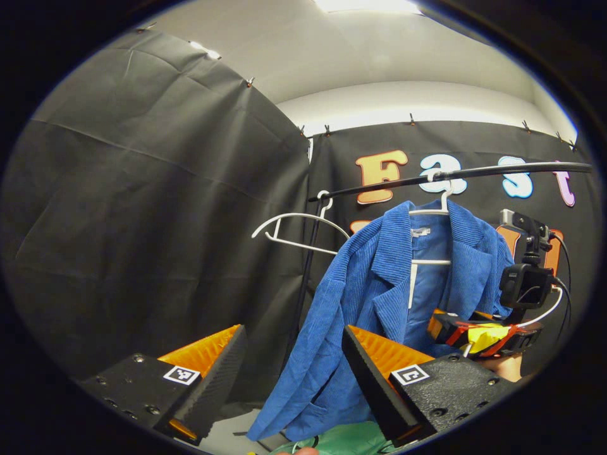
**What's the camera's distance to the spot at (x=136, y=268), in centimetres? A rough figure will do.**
About 38 cm.

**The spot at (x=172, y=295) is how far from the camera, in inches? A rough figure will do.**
Maybe 18 in.

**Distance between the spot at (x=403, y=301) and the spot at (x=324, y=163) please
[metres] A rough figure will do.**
~1.00 m

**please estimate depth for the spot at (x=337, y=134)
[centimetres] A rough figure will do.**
The depth is 110 cm.

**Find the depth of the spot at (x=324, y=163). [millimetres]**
Its depth is about 1106 mm.

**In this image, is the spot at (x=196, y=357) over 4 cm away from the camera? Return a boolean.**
True

